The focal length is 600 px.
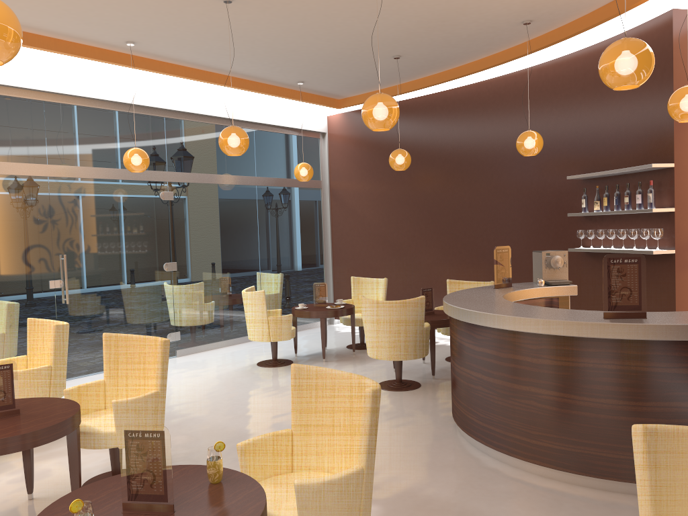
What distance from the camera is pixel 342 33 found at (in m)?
6.88

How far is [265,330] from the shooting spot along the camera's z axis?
7522 mm

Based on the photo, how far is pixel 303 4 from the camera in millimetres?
5965

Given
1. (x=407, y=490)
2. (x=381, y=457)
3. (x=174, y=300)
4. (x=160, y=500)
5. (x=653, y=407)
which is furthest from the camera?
(x=174, y=300)

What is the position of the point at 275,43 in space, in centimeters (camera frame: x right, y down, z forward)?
(-82, -258, 716)

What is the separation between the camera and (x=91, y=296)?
7.56 m

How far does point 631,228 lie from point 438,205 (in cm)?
322

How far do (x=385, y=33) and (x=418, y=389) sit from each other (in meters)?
4.07

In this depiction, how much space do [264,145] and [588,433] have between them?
7237 millimetres

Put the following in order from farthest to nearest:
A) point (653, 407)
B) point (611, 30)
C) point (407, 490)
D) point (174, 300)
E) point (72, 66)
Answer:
point (174, 300) > point (72, 66) > point (611, 30) > point (407, 490) > point (653, 407)

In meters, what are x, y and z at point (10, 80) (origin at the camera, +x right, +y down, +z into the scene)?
(-3.78, -2.01, 6.75)

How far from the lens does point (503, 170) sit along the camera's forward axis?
8.36 m

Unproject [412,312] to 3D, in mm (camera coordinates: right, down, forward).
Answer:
(711, 565, 6148)

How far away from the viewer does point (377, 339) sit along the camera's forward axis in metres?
6.26

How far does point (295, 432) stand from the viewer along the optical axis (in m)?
3.17

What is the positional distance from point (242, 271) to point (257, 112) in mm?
2547

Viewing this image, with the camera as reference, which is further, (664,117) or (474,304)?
(664,117)

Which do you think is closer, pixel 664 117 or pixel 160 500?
pixel 160 500

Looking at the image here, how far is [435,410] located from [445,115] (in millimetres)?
5050

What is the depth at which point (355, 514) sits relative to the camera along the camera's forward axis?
2638 millimetres

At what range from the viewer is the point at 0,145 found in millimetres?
6755

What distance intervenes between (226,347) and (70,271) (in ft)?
8.76
